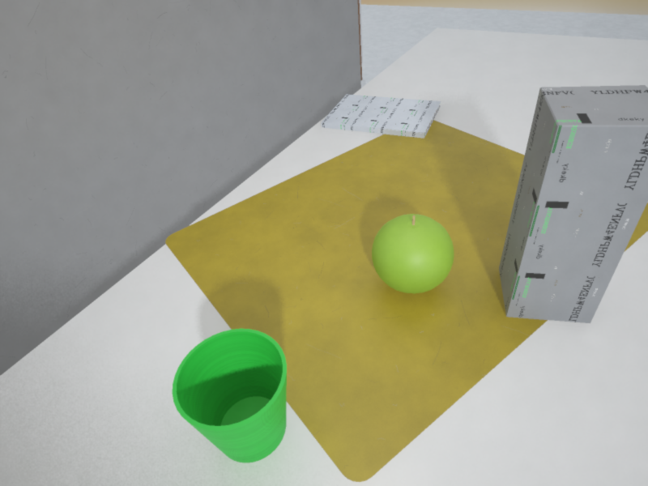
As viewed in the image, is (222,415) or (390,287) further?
(390,287)

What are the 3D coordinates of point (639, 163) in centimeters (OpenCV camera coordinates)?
(22.1, -5.6, 30.6)

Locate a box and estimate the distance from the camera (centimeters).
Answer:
(575,200), 33.4 centimeters

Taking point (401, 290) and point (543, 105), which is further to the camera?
point (401, 290)

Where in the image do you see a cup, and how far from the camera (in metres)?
(235, 393), 0.380 metres

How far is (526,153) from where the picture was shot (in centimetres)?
38.5

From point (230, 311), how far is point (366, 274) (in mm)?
156

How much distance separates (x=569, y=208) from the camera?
340mm

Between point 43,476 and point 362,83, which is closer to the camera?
point 43,476

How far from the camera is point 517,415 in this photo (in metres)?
0.357

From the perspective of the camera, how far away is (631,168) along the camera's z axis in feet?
1.016

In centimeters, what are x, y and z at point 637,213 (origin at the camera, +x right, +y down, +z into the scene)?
(23.8, -2.2, 33.2)

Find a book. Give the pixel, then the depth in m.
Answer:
(383, 115), 0.780 m

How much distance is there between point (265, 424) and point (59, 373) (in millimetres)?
253

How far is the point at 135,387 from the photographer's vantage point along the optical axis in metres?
0.412

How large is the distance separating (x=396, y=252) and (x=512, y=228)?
116 millimetres

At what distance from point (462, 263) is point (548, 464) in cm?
22.0

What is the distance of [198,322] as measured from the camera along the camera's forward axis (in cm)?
46.6

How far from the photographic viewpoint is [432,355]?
0.407 meters

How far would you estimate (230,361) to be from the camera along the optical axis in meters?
0.363
